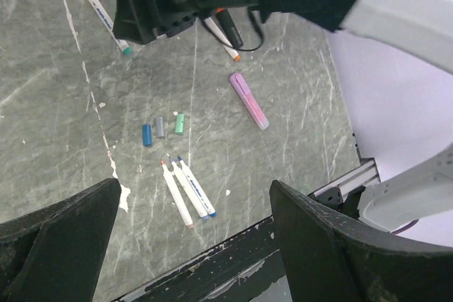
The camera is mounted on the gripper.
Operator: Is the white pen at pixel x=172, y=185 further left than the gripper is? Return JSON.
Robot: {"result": true}
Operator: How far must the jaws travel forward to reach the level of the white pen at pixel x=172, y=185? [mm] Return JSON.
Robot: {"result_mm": 139}
